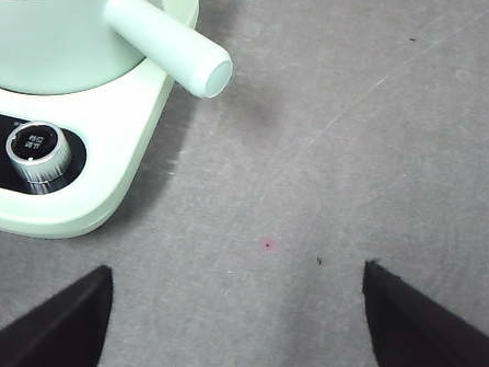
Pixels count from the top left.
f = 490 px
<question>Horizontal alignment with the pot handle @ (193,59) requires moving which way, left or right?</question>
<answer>left</answer>
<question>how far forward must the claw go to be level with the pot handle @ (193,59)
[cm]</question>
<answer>17.4</answer>
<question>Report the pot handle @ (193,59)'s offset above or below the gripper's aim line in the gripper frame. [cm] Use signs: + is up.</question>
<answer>2.5</answer>
